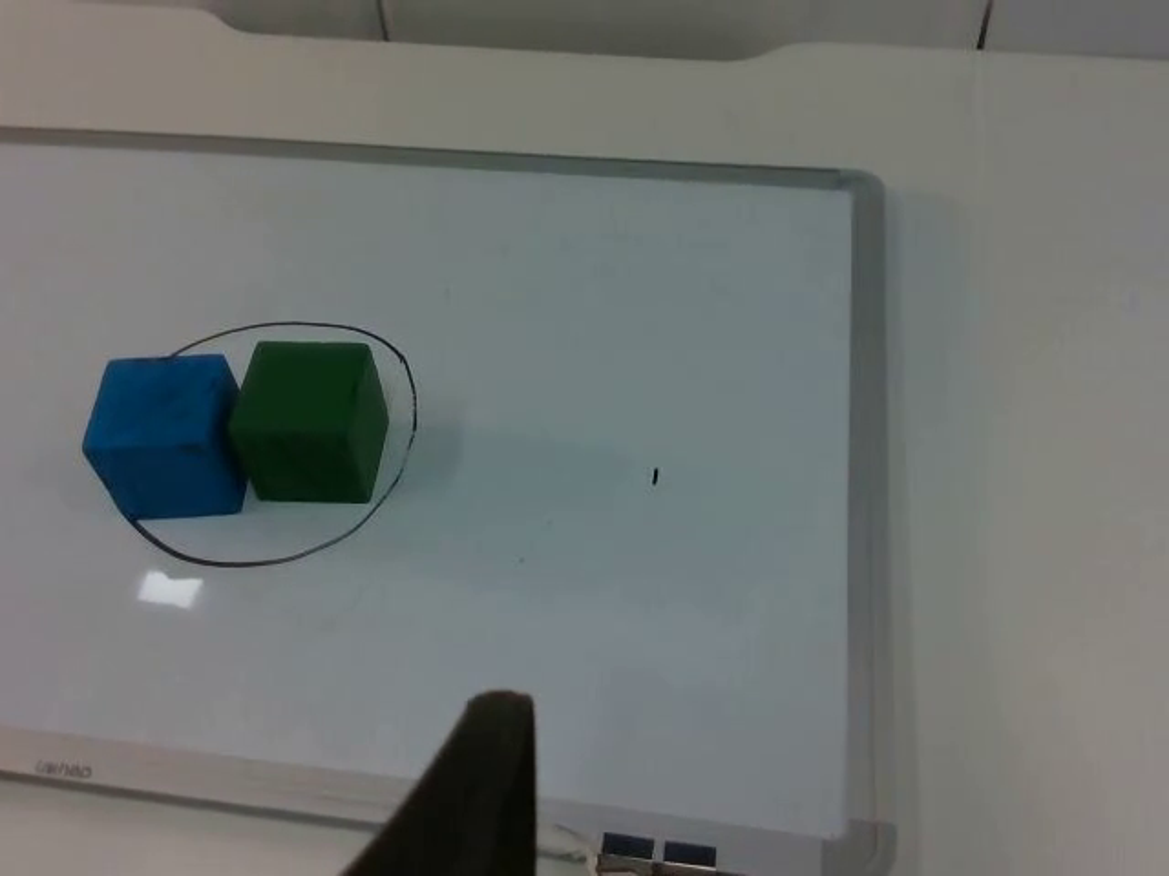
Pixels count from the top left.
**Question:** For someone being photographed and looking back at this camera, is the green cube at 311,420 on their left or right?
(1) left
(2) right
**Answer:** (2) right

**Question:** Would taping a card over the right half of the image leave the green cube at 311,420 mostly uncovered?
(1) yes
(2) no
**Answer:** (1) yes

